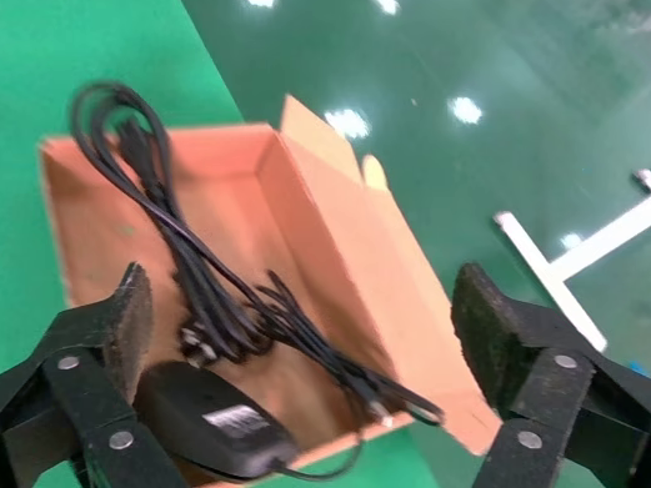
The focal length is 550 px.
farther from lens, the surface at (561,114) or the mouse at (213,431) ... the surface at (561,114)
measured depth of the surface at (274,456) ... 23 centimetres
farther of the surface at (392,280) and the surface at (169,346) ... the surface at (392,280)
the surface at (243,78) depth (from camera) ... 145 centimetres
